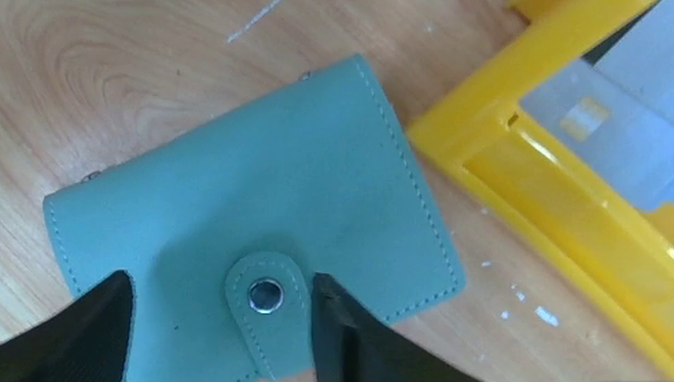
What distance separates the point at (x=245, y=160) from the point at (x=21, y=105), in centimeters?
7.8 centimetres
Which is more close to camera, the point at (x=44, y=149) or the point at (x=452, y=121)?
the point at (x=452, y=121)
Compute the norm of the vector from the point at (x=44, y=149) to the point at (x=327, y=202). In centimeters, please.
9.2 centimetres
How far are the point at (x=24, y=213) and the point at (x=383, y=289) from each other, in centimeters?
11.5 centimetres
